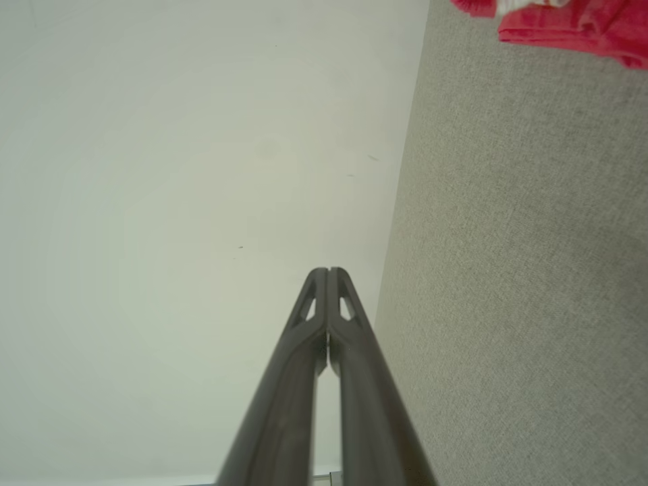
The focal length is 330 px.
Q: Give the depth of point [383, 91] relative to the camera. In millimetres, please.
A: 501
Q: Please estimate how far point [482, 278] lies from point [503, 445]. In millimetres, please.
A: 95
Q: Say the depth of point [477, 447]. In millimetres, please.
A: 206
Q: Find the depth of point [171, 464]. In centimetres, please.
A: 88.7
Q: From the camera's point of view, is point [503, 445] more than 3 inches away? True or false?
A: True
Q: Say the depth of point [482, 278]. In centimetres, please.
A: 20.0
